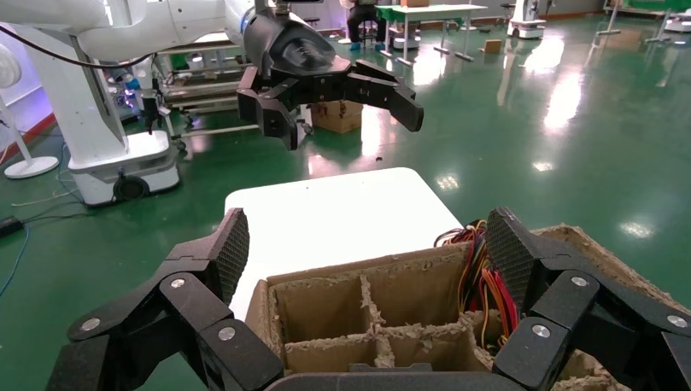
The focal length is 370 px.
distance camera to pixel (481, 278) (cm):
43.6
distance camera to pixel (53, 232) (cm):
214.3
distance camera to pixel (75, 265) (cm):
191.7
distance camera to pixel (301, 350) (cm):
35.7
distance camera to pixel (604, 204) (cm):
213.8
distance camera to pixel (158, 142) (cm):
242.1
